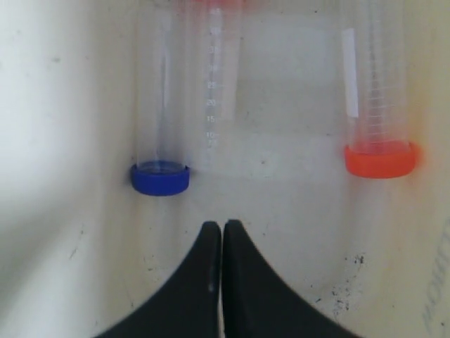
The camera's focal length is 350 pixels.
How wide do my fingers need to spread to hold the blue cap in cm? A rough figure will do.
4 centimeters
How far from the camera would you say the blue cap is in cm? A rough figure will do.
20 centimeters
